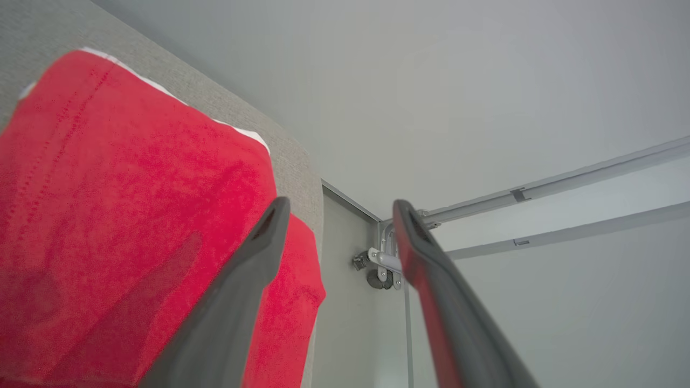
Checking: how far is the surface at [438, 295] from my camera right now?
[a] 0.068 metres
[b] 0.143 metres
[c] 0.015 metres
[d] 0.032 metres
a

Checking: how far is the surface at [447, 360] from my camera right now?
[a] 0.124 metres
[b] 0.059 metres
b

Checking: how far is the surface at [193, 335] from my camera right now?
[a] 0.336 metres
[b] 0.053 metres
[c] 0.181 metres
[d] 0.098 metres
b

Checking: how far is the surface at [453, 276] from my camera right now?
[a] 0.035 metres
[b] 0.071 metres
b

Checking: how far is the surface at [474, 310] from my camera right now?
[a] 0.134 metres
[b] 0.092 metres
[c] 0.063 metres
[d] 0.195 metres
c

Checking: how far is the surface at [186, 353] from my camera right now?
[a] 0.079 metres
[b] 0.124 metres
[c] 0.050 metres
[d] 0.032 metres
c

